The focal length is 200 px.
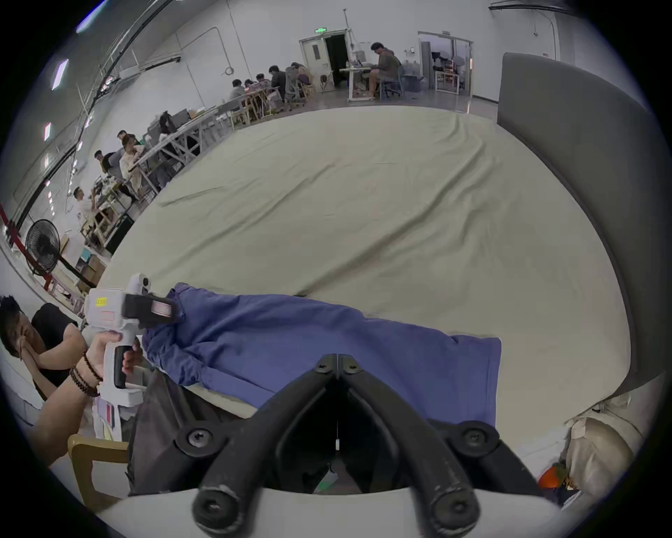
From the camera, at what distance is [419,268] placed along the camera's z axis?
0.933 feet

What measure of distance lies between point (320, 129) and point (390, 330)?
854mm

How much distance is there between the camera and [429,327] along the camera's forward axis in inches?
9.11

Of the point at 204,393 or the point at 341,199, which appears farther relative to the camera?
the point at 341,199

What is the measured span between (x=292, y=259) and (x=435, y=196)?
0.32 m

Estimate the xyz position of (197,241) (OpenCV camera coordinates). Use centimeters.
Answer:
(-34.8, -7.1, 42.2)

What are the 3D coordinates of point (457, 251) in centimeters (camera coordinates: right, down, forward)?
(20.0, -2.9, 28.8)

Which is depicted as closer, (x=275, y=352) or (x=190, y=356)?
(x=275, y=352)

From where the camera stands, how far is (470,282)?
0.26m

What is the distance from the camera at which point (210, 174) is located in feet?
2.24

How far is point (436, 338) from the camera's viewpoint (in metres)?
0.20

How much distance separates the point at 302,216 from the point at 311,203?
44 mm

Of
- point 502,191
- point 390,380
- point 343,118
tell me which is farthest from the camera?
point 343,118

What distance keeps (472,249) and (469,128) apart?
2.594 feet

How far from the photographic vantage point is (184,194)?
0.64m

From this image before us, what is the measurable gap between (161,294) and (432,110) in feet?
4.71

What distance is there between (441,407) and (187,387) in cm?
37.6

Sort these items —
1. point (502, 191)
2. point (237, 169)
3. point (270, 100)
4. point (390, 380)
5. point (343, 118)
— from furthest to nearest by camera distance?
point (270, 100)
point (343, 118)
point (237, 169)
point (502, 191)
point (390, 380)

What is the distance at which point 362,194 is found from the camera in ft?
1.33

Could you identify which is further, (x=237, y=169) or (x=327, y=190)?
(x=237, y=169)

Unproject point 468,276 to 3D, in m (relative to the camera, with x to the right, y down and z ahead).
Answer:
(0.203, 0.011, 0.261)

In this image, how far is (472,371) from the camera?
0.611ft

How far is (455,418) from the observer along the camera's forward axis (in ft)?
0.53
